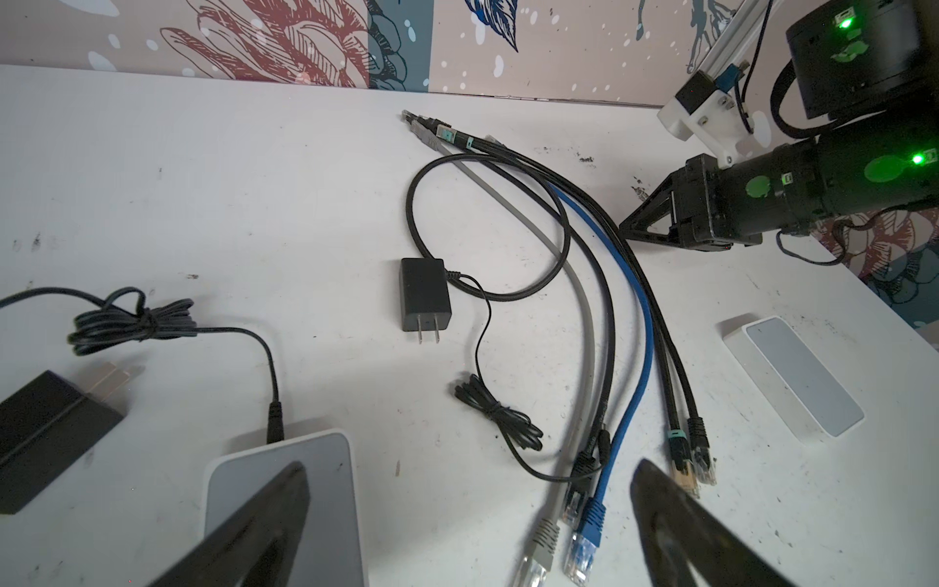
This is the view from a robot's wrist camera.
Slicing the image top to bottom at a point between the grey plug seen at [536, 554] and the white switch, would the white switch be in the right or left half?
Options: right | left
left

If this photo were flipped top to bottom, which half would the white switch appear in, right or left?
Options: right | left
left

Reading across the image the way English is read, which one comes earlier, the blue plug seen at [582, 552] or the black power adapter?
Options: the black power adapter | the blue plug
the black power adapter

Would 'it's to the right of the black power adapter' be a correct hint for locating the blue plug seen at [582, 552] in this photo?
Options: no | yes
yes

